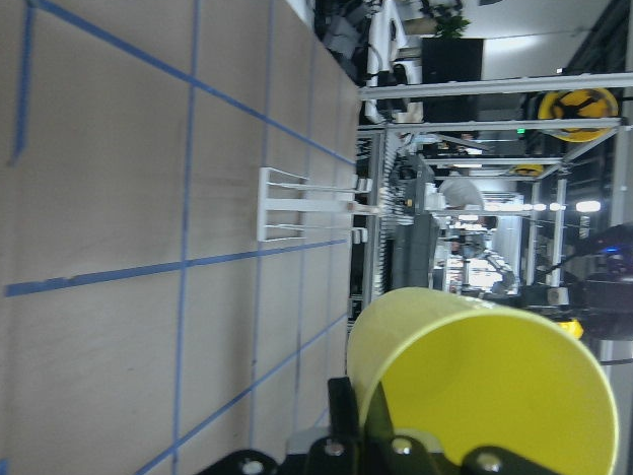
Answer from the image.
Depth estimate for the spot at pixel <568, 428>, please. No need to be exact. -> 16 cm
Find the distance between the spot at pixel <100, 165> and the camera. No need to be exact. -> 53 cm
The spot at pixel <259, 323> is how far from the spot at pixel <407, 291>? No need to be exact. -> 76 cm
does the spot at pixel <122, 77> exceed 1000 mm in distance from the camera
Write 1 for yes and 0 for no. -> 0
